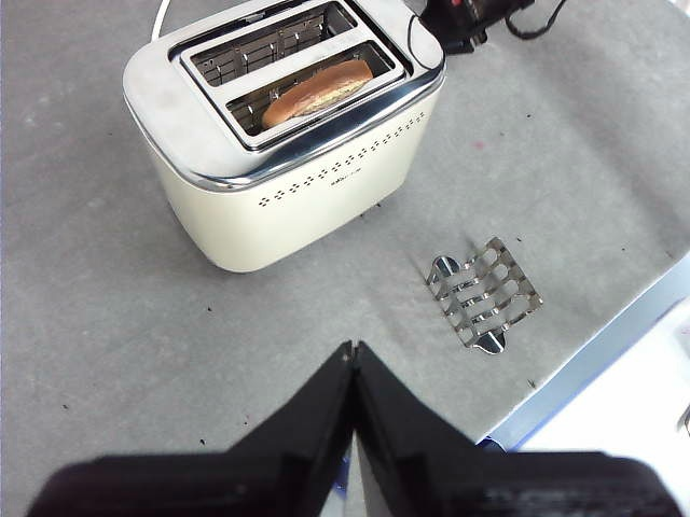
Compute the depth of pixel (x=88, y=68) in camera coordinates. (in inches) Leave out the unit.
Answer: 23.0
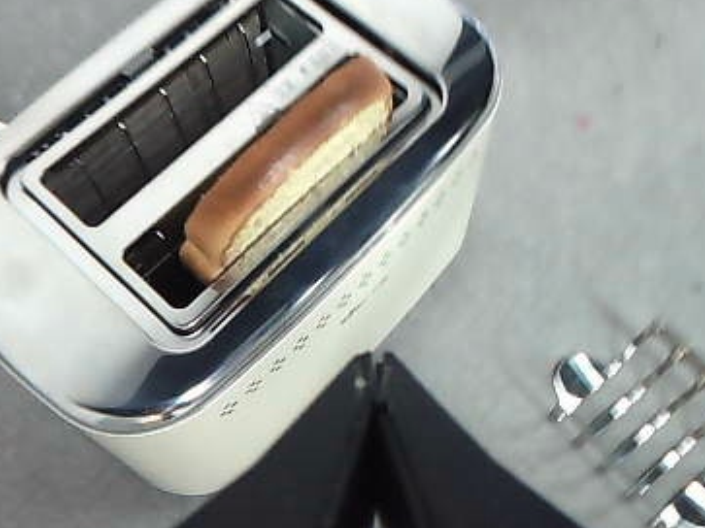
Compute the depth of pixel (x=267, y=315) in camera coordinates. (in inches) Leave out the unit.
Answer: 13.7
